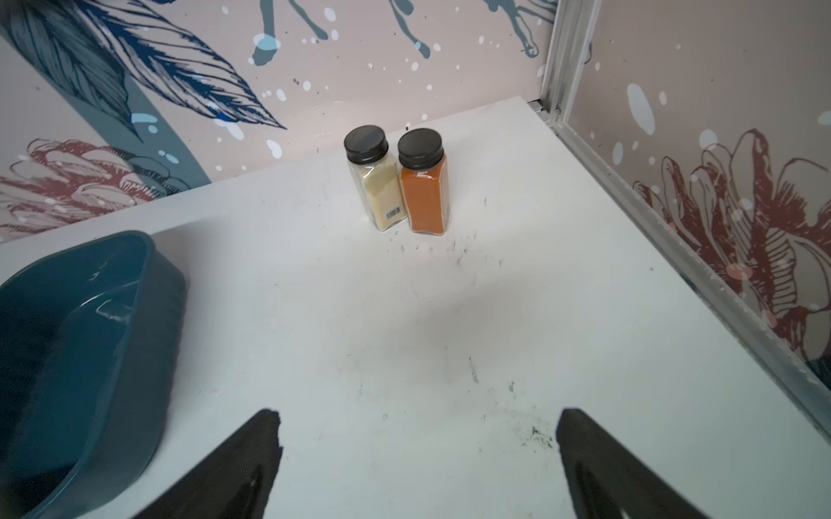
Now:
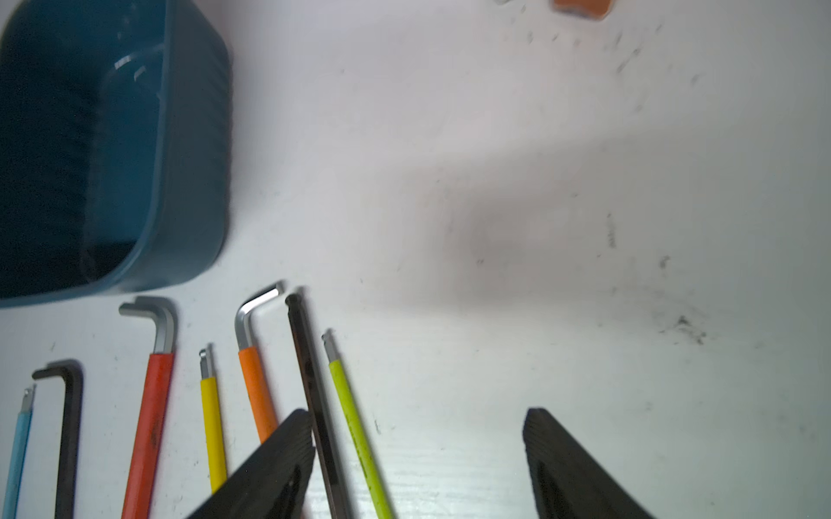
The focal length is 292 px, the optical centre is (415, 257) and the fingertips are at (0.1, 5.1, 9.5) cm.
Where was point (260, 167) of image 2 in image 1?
[201, 370]
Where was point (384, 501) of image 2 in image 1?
out of view
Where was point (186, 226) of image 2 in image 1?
[124, 439]
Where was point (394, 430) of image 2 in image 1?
out of view
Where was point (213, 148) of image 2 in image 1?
[161, 360]
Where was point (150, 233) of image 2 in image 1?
[92, 451]
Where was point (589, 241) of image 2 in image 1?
[460, 381]
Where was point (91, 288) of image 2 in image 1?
out of view
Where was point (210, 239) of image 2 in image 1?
[143, 448]
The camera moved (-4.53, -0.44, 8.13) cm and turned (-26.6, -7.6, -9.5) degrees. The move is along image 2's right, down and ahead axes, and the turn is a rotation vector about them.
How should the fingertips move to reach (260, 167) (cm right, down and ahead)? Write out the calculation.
Match in image 1: (201, 370)
Lens distortion: small, but non-square pixels can throw off triangulation
Estimated depth ≈ 24.3 cm
Right of the camera ≈ -12.9 cm
Down from the camera ≈ -7.0 cm
From the fingertips = (right, down, depth) − fingertips = (-12.9, -7.0, 24.3) − (0.1, 5.1, 9.5) = (-13.0, -12.1, 14.8) cm
Between the fingers? no
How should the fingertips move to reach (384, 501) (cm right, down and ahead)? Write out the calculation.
Match in image 1: out of view, so can't triangulate
Estimated depth ≈ 18.2 cm
Right of the camera ≈ -2.0 cm
Down from the camera ≈ 14.3 cm
From the fingertips = (right, down, depth) − fingertips = (-2.0, 14.3, 18.2) − (0.1, 5.1, 9.5) = (-2.1, 9.2, 8.7) cm
Between the fingers? no
